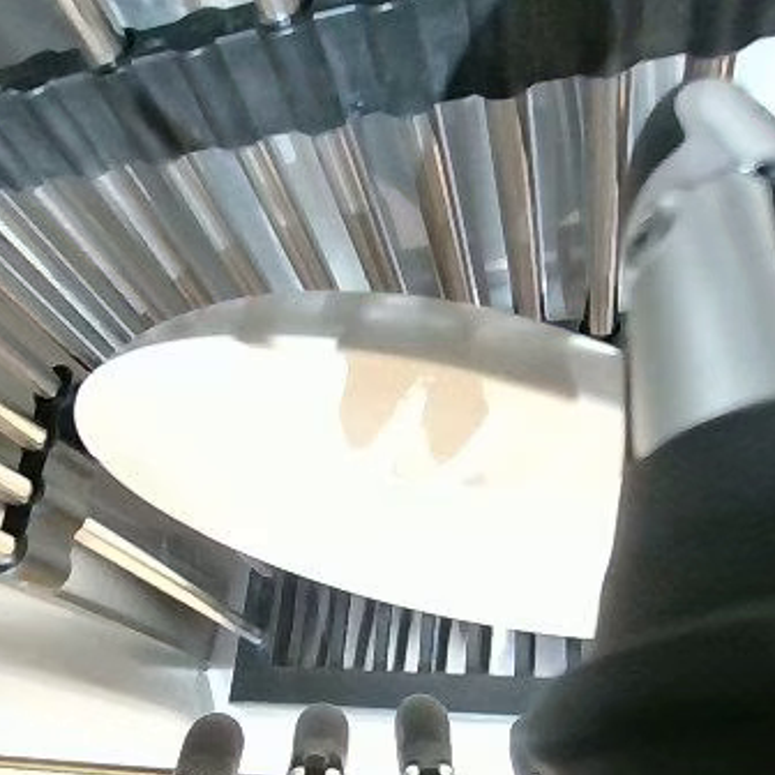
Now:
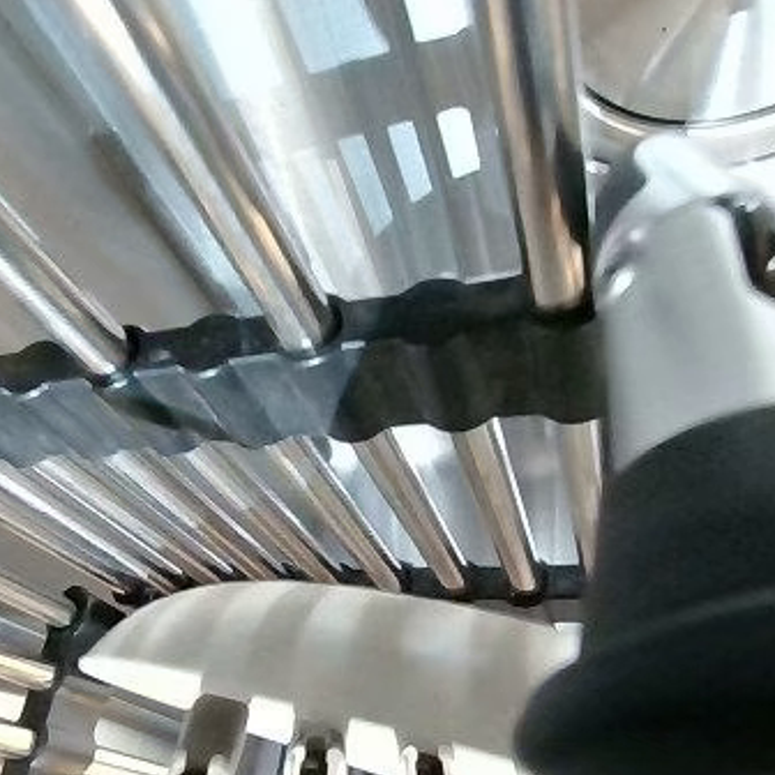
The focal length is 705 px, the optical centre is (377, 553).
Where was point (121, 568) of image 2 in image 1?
[101, 342]
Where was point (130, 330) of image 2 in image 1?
[127, 30]
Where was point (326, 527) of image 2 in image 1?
[292, 268]
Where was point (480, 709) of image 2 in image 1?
[426, 345]
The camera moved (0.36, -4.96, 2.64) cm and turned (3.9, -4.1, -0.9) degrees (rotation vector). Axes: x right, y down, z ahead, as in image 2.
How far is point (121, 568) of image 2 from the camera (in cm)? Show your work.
Match in image 1: (101, 342)
Lens distortion: small
With the camera's turn undone = (101, 342) rotated by (-3.9, 4.1, 0.9) degrees = (165, 394)
Disparity in y = 394 − 568 = -174 px
Pixels from centre = 394 − 553 = -159 px
Depth = (focal length × move down − pixels from centre × move ahead) / disparity = (705 × (-4.96) − (-159) × 2.64) / (-174) = (-3496.8 − (-419.76)) / (-174) = -3077.04 / (-174) = 17.7 cm
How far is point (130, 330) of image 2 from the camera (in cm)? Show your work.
Match in image 1: (127, 30)
Lens distortion: small
With the camera's turn undone = (127, 30) rotated by (-3.9, 4.1, 0.9) degrees = (200, 108)
Disparity in y = 108 − 330 = -222 px
Pixels from centre = 108 − 553 = -445 px
Depth = (focal length × move down − pixels from centre × move ahead) / disparity = (705 × (-4.96) − (-445) × 2.64) / (-222) = (-3496.8 − (-1174.8)) / (-222) = -2322 / (-222) = 10.5 cm
